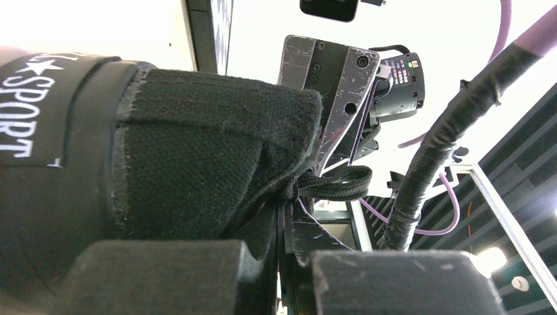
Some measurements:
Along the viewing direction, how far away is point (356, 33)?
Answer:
Maybe 65.5 centimeters.
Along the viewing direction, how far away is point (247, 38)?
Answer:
Maybe 64.3 centimeters.
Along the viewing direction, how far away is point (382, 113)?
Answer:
Maybe 28.8 centimeters.
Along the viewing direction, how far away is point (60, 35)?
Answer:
Maybe 8.3 centimeters.
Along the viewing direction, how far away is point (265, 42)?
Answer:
Maybe 65.4 centimeters.
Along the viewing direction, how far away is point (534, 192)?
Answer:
Maybe 216.0 centimeters.
